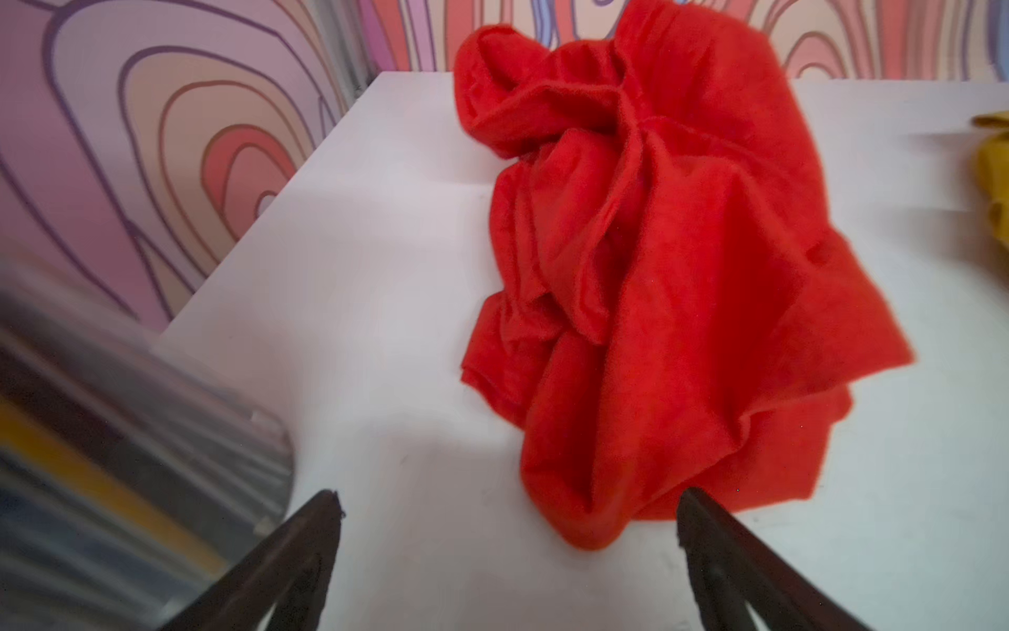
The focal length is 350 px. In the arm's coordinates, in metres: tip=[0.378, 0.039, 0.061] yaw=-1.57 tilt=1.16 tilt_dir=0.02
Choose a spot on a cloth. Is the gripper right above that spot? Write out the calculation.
Cloth: at (655, 273)
Spot straight below the gripper: (509, 546)
Gap right in the image ≈ 0.054 m
Gap up in the image ≈ 0.066 m
Image right, in the arm's axes = (cos(yaw), sin(yaw)) = (cos(-1.57), sin(-1.57)) = (0.001, -1.000)
Image up, in the arm's axes = (-sin(yaw), cos(yaw)) = (1.000, 0.001)
Move = gap right × image right + gap up × image up = 0.054 × (0.001, -1.000) + 0.066 × (1.000, 0.001) = (0.066, -0.054) m
Target = tip + move = (0.378, 0.039) + (0.066, -0.054) = (0.444, -0.015) m
Length of the move = √(0.066² + (-0.054)²) = 0.085 m
Lined up (within 0.02 m)? 0.085 ≥ 0.02, so no
